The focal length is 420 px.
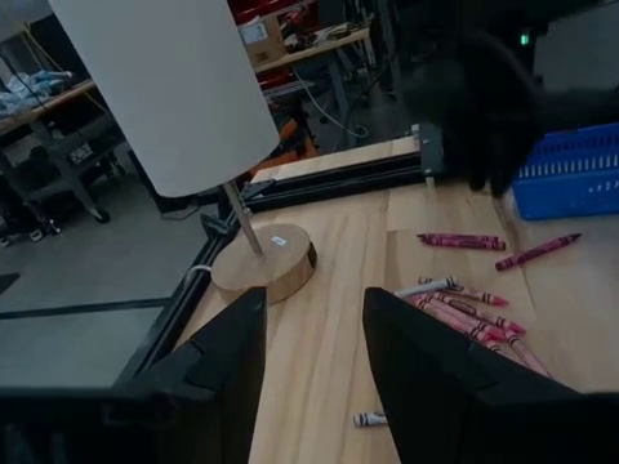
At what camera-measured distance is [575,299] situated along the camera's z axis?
38.6cm

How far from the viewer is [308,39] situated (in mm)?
2749

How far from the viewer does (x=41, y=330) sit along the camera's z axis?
7.367ft

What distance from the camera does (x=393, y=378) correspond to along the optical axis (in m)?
0.087

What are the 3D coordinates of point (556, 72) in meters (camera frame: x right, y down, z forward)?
(1.687, -1.092, 2.970)

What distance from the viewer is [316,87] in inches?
132.98

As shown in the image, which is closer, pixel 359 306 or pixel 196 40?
pixel 196 40

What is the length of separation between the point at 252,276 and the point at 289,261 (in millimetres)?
50

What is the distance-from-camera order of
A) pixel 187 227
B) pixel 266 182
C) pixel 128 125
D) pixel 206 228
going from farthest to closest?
pixel 187 227, pixel 266 182, pixel 206 228, pixel 128 125

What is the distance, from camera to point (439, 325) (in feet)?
0.275

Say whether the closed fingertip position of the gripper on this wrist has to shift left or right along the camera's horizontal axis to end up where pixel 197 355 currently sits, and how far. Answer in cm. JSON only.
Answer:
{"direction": "left", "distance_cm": 2.1}

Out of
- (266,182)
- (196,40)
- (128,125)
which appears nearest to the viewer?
(196,40)

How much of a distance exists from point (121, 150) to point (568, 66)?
3.702 meters

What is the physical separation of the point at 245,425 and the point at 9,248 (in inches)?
173.71

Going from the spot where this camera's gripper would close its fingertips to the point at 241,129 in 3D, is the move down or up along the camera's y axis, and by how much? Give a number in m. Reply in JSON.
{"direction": "up", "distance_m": 0.124}

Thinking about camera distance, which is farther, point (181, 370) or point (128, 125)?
point (128, 125)

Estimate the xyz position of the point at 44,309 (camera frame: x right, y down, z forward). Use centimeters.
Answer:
(-162.9, 48.0, 243.9)

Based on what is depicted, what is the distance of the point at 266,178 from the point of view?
32.31 inches

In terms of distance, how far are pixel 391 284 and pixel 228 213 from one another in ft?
1.137

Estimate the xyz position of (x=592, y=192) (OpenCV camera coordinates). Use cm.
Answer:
(29.6, -4.1, 45.6)

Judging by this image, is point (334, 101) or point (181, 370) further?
point (334, 101)

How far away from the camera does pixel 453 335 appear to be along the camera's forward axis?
0.079 m

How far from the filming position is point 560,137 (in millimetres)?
532

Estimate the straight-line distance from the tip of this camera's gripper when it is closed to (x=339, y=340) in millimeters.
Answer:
330

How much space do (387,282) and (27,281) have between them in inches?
126.45

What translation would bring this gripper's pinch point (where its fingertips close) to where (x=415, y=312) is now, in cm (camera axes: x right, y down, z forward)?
(2.0, -0.3, -2.0)

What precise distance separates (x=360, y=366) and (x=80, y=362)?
194.4 centimetres
